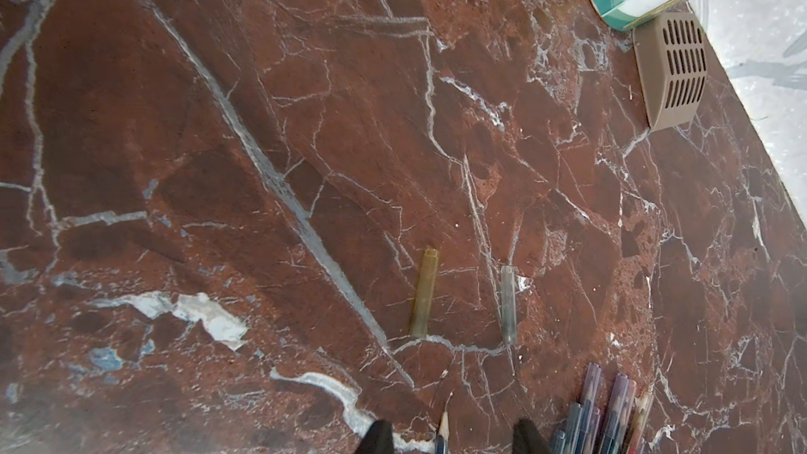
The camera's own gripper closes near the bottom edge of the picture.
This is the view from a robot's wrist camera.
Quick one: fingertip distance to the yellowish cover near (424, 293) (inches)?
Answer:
5.0 in.
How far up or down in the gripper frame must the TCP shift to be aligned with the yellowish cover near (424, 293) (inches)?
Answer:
1.8 in down.
